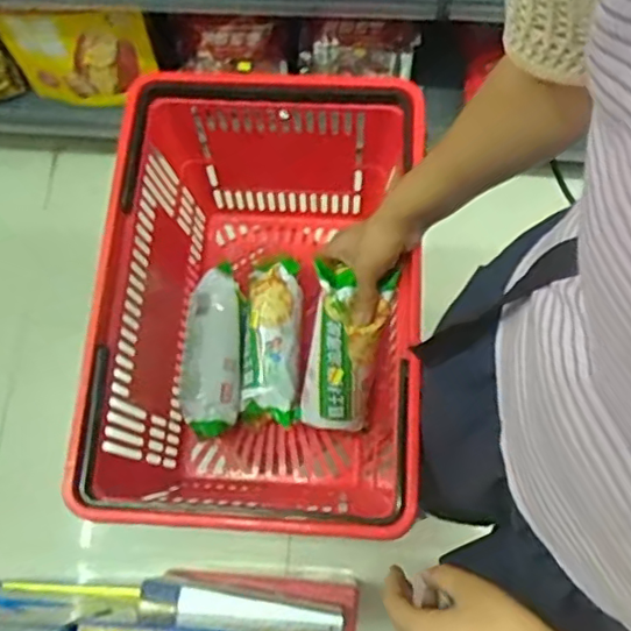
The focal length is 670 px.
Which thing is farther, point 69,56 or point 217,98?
point 69,56

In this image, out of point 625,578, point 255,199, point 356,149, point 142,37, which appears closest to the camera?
point 625,578

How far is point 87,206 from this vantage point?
1.489 metres

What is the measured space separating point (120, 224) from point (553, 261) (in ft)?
1.514

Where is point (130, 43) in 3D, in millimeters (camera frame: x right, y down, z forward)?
(-328, -484, 1200)

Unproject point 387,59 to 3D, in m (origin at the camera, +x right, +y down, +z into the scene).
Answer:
(0.131, -0.466, 1.230)

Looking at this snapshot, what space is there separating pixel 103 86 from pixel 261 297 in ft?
2.232

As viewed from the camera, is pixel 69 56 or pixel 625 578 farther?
pixel 69 56

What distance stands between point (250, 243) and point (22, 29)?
596 mm

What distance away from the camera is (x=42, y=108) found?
4.226ft

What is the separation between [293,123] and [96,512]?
46.5 cm

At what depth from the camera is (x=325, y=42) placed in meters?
1.242

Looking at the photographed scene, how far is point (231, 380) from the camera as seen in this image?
80.2 cm

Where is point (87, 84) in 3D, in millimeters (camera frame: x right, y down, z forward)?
(-421, -427, 1246)

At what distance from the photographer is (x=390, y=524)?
594 mm

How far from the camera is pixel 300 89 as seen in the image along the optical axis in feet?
2.336

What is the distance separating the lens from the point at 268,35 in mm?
1217

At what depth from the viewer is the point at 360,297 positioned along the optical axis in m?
0.666

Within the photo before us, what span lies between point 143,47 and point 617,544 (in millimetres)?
1163

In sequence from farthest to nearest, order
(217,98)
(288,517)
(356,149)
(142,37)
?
(142,37)
(356,149)
(217,98)
(288,517)

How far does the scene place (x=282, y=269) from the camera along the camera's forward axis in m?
0.832

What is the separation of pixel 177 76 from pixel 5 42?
660mm

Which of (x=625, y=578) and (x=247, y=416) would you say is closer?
(x=625, y=578)
